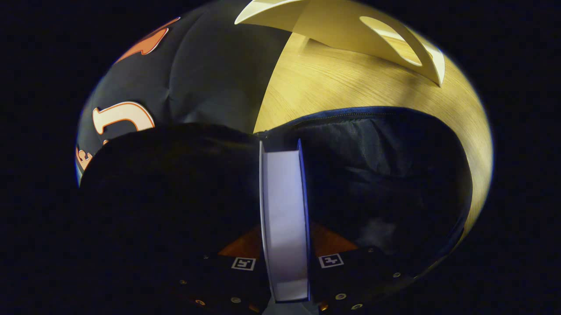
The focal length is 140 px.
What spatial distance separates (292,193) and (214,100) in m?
0.402

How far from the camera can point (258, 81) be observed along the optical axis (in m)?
0.378

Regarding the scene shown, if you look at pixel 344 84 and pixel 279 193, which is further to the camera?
pixel 344 84

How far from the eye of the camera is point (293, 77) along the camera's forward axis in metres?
0.271

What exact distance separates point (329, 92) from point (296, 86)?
4.06 inches

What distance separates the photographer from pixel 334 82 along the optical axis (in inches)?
7.03

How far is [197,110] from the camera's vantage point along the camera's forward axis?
13.51 inches

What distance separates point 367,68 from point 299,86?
164mm

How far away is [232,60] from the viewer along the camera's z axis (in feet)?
0.895

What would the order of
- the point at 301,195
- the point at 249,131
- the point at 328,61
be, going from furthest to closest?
the point at 249,131 > the point at 328,61 > the point at 301,195

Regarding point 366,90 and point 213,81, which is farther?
point 213,81

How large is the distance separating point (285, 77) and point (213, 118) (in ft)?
0.832

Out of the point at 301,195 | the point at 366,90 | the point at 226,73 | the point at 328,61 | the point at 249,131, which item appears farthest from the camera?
the point at 249,131

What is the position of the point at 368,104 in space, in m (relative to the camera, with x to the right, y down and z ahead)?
(0.109, -0.080, 0.138)

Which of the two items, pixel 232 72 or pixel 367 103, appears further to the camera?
pixel 232 72

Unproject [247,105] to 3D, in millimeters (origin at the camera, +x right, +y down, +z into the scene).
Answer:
(-113, -208, 422)

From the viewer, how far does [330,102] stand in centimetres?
19.3

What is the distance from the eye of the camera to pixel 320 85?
206mm

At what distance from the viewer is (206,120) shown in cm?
37.2

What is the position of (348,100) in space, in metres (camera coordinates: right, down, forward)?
(0.094, -0.096, 0.165)

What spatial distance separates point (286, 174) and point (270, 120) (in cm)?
31.7

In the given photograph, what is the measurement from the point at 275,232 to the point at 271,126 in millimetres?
347

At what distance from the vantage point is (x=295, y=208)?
100mm
